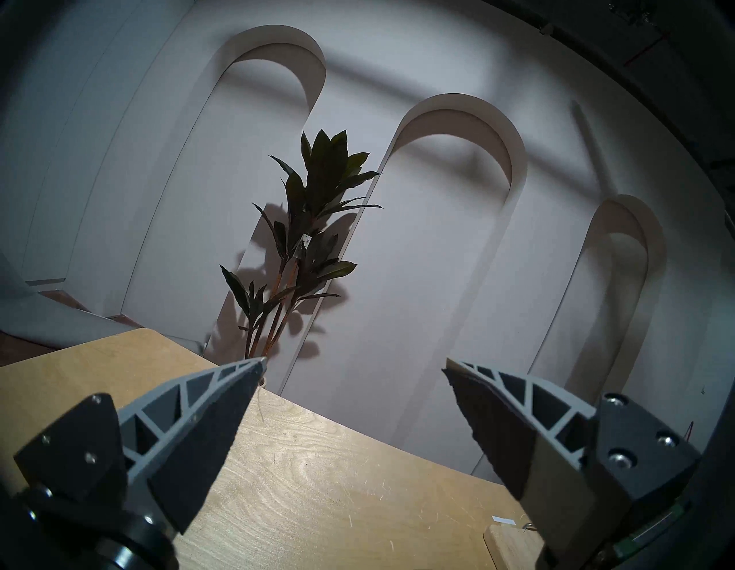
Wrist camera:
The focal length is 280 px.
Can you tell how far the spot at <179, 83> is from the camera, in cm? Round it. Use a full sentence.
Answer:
Relative to the camera, the spot at <179, 83> sits at a depth of 150 centimeters.
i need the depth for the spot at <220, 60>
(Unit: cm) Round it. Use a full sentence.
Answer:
The distance from the camera to the spot at <220, 60> is 158 centimeters.
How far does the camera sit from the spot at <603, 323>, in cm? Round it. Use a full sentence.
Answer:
The camera sees the spot at <603, 323> at a depth of 174 centimeters.
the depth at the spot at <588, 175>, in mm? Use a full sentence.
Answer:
Seen from the camera, the spot at <588, 175> lies at a depth of 1517 millimeters.
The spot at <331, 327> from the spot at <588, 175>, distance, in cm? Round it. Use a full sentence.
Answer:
As the crow flies, the spot at <331, 327> to the spot at <588, 175> is 188 centimeters.
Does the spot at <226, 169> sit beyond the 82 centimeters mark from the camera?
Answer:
yes
